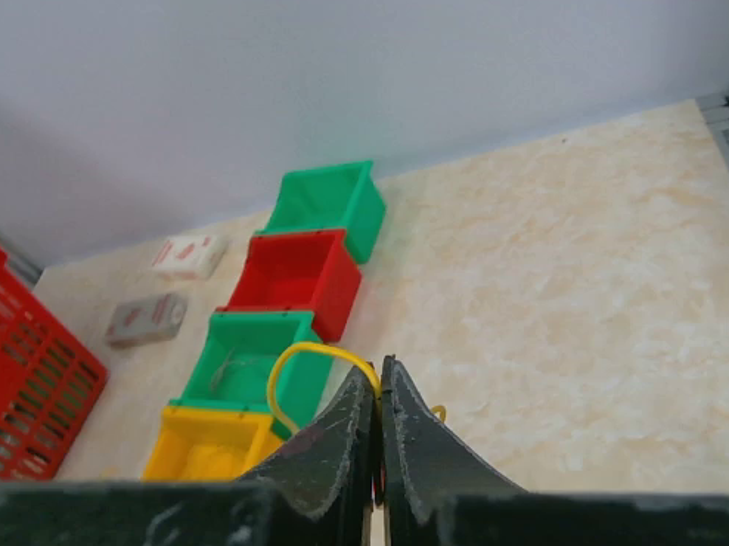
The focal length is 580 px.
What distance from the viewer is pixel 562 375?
542 mm

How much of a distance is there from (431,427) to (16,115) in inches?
37.98

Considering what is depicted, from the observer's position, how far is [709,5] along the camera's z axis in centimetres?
64.6

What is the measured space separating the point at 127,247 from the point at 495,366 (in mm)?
722

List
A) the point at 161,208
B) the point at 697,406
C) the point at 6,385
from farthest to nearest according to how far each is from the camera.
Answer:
1. the point at 161,208
2. the point at 6,385
3. the point at 697,406

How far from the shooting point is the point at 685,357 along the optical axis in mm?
504

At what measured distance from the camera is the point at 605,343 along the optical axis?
0.546 meters

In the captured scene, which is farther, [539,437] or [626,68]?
[626,68]

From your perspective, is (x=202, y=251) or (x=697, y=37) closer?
(x=697, y=37)

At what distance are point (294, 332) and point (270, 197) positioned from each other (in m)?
0.350

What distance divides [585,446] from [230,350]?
43.1 cm

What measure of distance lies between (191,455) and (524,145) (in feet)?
1.894

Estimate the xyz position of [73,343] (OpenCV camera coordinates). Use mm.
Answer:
(-373, 90, 754)

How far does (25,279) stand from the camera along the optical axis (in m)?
1.103

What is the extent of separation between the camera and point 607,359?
21.01 inches

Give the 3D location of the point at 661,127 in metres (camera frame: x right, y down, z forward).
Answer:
(0.369, -0.181, 0.702)

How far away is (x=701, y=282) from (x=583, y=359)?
13.9 cm

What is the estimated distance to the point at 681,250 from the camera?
0.579m

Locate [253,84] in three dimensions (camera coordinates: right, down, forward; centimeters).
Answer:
(-14.8, -25.1, 78.9)

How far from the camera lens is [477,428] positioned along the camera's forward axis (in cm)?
54.3

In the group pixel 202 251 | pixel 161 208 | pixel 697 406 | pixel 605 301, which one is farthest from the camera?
pixel 161 208

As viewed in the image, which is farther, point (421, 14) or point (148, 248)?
point (148, 248)

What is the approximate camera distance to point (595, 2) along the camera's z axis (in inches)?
25.96
